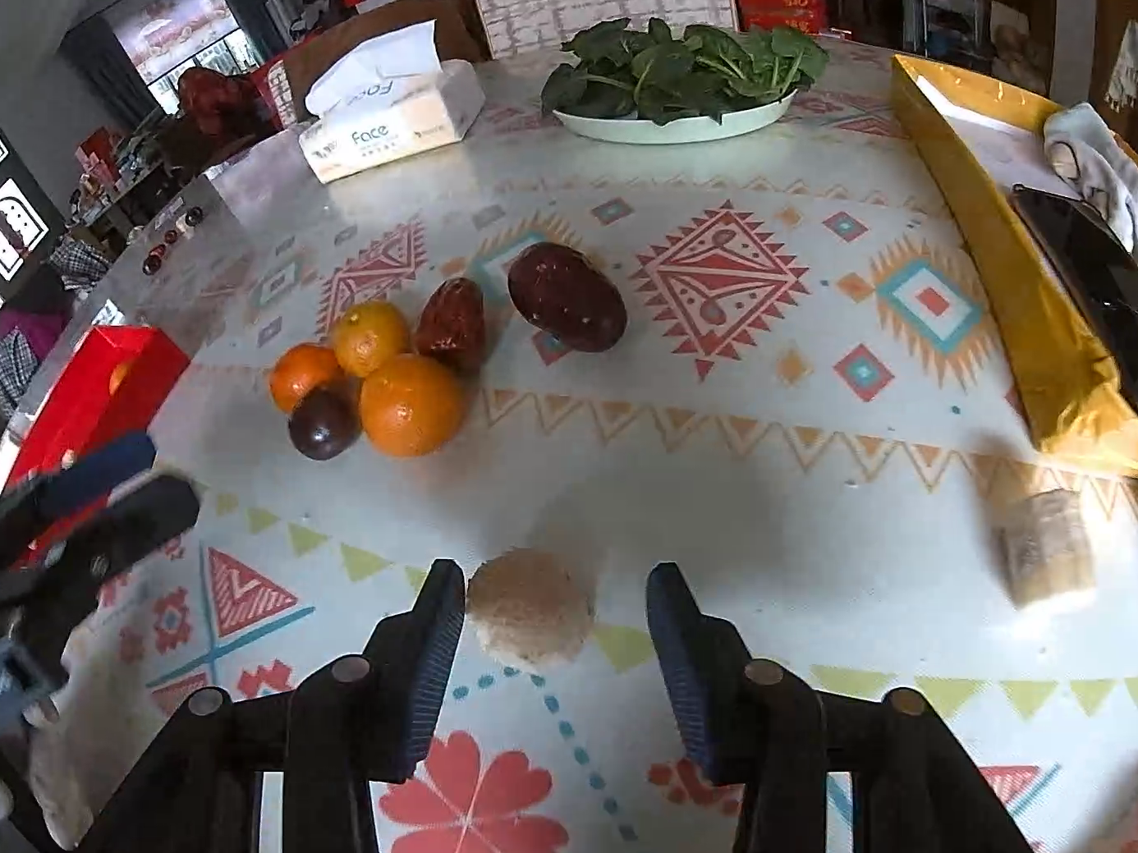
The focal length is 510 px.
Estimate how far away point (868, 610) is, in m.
0.110
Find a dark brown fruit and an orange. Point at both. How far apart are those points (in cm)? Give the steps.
Dark brown fruit: pixel (561, 293), depth ≈ 16.3 cm
Orange: pixel (410, 405), depth ≈ 15.5 cm
Gap in the image plane ≈ 6.1 cm
Depth gap = 16.3 - 15.5 = 0.8 cm
Straight-line distance = √(gap in the image plane² + depth gap²) = √(6.1² + 0.8²) = 6.2 cm
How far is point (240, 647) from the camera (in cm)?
15.3
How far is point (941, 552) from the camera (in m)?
0.110
